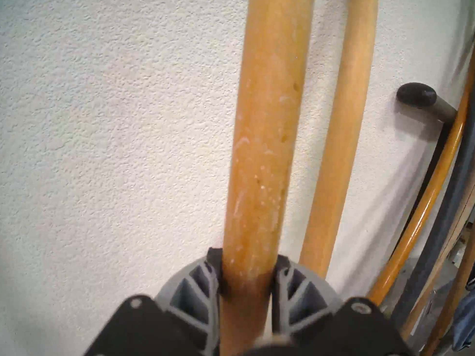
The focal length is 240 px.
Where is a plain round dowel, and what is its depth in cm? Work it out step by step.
Position in the image: (355, 65)
Edges: (331, 113), (361, 118)
Span in the image = √((361 - 331)² + (118 - 113)²) = 30 px
Physical span ≈ 2.8 cm
Depth = focal length · physical span / span in the image = 240 · 2.8 / 30 = 22.4 cm
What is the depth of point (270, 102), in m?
0.081
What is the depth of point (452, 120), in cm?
37.8
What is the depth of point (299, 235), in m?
0.375
